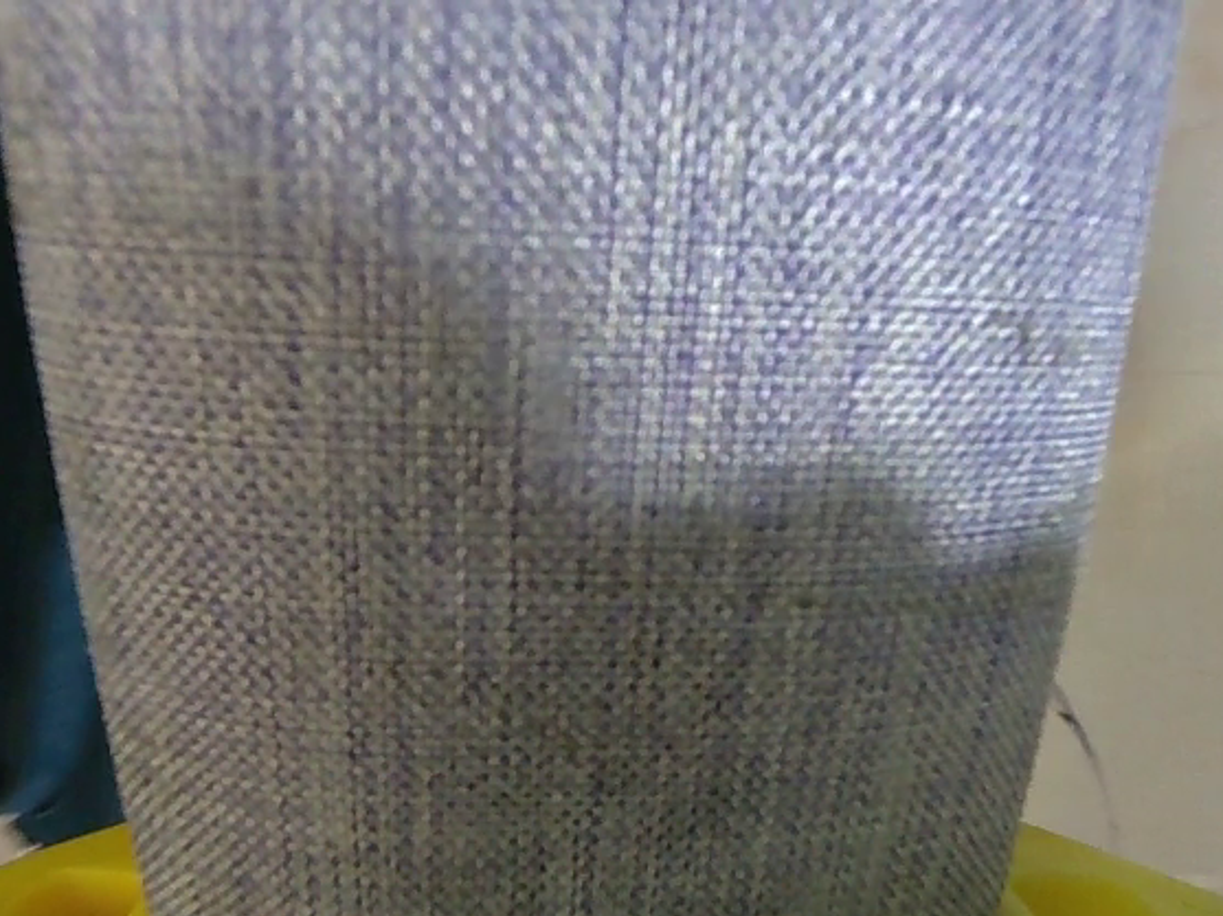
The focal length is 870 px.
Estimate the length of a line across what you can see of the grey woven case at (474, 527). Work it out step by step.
Actual size ≈ 6.8 cm
Edge pixels: (66, 527), (1085, 527)
Size in pixels = 1085 - 66 = 1019 px
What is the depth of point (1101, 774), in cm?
16.3
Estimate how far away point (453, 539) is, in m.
0.051
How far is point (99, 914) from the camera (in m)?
0.072
